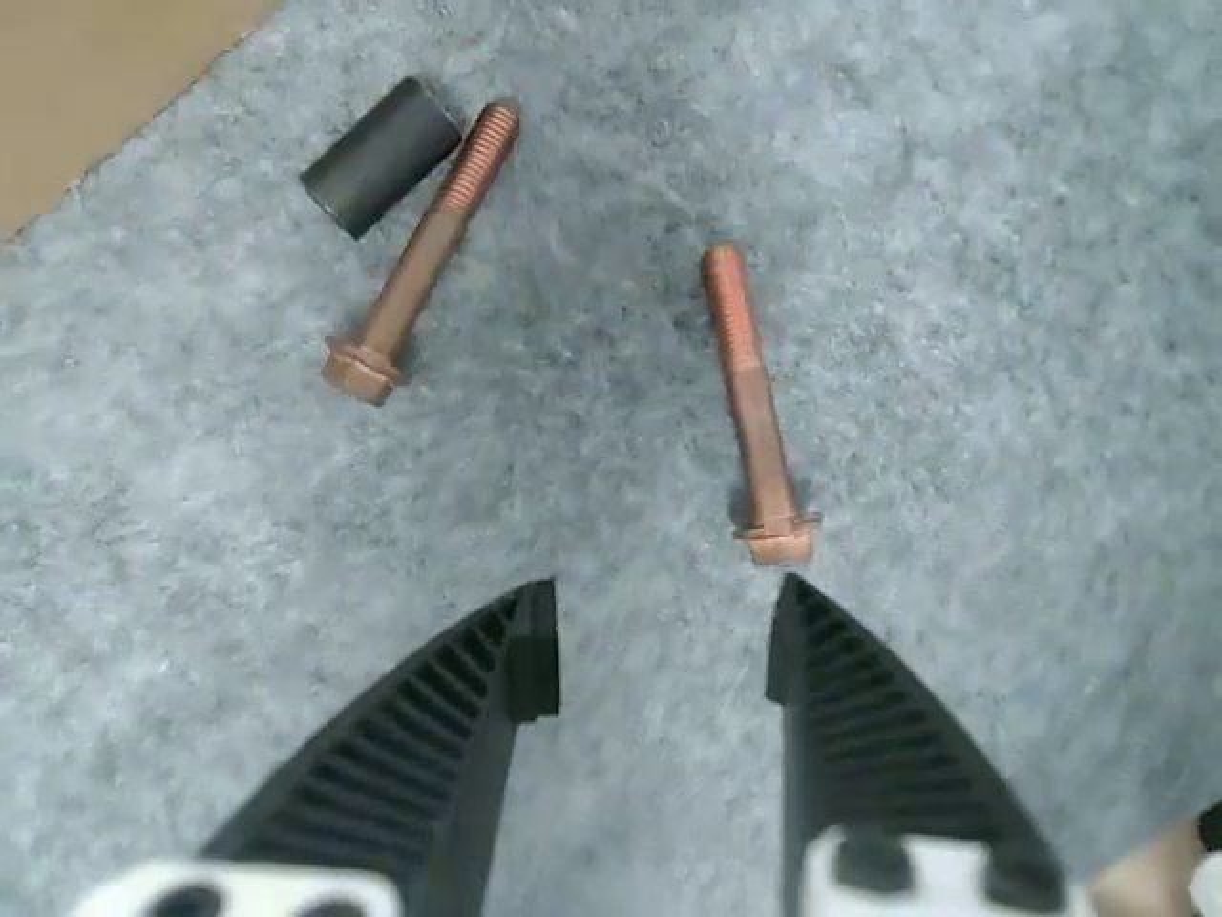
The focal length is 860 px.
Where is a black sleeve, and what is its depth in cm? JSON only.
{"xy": [380, 157], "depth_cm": 18.8}
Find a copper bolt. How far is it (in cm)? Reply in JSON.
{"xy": [747, 404], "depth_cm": 20.1}
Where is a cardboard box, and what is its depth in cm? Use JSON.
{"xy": [94, 60], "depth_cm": 17.4}
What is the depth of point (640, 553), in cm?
20.9
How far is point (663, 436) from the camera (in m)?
0.21
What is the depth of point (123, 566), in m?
0.20
